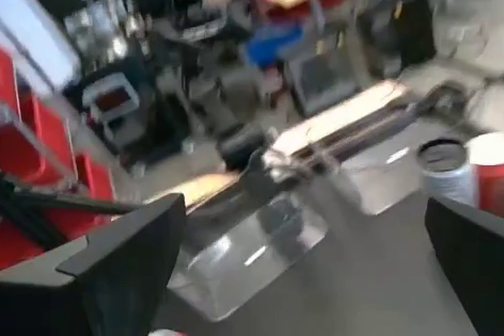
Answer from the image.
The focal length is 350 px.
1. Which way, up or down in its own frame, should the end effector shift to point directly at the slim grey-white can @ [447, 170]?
Down
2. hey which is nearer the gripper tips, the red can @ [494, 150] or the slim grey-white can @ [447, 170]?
The slim grey-white can
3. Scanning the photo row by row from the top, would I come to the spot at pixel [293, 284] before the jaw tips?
No
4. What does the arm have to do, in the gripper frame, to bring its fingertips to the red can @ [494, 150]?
Right: 23.4 cm, then down: 8.4 cm, then forward: 26.2 cm
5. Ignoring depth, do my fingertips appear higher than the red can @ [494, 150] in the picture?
No
